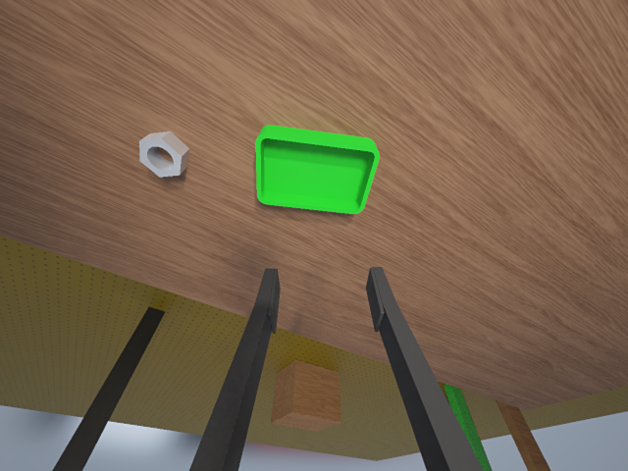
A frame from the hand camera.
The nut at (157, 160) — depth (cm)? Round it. 22 centimeters or so.
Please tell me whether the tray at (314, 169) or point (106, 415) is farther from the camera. Point (106, 415), I'd say.
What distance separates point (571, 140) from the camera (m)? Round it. Looks like 0.21 meters.
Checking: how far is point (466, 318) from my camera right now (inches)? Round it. Looks like 15 inches.
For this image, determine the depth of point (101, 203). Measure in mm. Close to 262 millimeters.
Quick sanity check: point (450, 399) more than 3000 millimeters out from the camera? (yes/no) No
